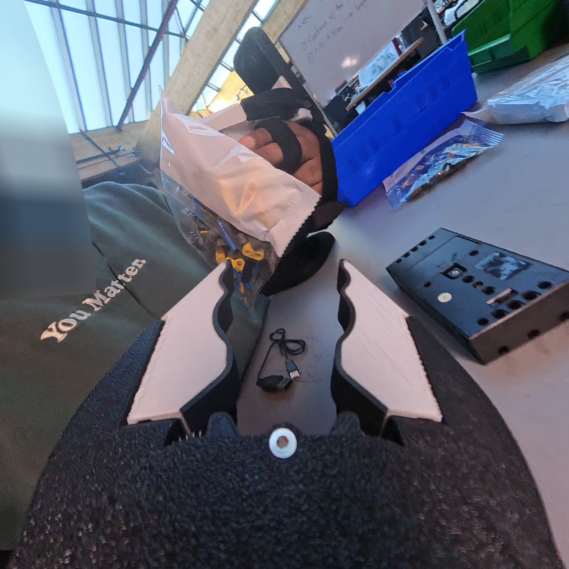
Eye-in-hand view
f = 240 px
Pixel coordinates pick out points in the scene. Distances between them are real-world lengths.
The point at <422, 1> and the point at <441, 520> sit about 2771mm from each other.
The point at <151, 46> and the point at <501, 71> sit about 6282mm from each other.
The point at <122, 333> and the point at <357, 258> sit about 279mm from each other.
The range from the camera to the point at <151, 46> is 4477mm.
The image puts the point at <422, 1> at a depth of 1707mm.
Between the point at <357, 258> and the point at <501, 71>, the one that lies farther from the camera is the point at <501, 71>.
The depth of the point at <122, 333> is 238mm.
